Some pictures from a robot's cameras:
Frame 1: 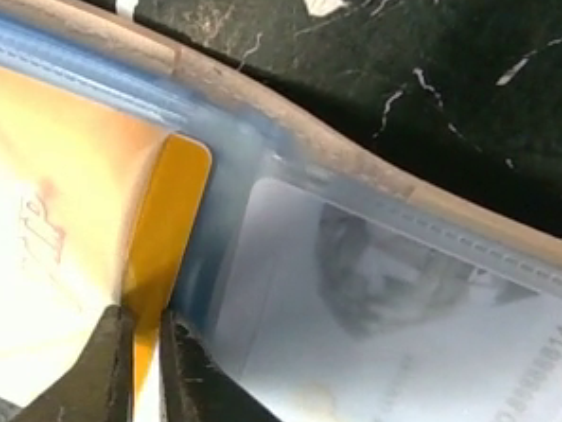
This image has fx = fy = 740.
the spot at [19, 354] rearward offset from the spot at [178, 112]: 36 millimeters
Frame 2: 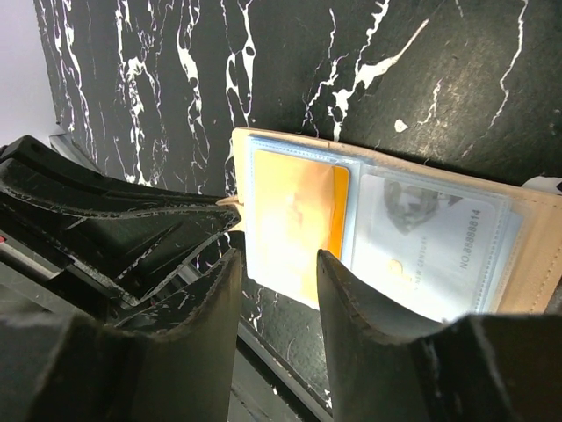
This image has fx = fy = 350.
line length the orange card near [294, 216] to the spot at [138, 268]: 100 millimeters
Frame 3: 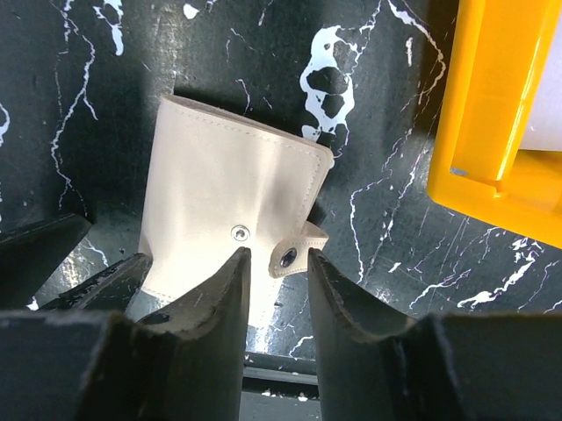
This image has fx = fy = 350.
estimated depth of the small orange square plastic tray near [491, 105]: 115 millimeters
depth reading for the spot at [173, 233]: 165 millimeters
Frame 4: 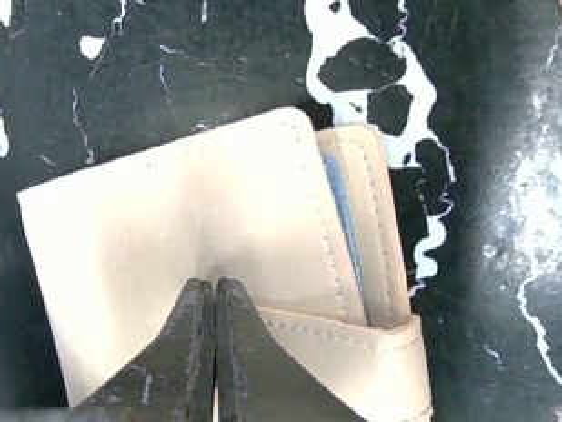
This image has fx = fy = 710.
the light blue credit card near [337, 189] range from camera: 148 millimeters
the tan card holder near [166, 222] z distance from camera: 152 millimeters
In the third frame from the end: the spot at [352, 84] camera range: 153 millimeters
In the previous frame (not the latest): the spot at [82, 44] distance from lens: 142 millimeters
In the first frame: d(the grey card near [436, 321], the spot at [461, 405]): 18 millimeters
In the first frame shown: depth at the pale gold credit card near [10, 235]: 137 millimeters
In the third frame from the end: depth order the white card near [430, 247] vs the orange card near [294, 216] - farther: the orange card
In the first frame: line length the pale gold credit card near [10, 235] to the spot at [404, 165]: 74 millimeters
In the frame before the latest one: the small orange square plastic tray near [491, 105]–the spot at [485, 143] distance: 13 millimeters
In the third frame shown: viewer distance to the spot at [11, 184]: 174 millimeters
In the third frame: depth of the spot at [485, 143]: 121 millimeters
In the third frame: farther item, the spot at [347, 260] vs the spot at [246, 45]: the spot at [347, 260]
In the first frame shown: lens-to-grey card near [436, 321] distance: 123 millimeters
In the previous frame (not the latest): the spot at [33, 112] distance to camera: 155 millimeters
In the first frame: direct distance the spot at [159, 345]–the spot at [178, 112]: 42 millimeters
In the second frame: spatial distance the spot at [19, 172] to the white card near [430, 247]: 186 millimeters
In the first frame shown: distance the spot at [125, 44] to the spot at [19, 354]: 75 millimeters
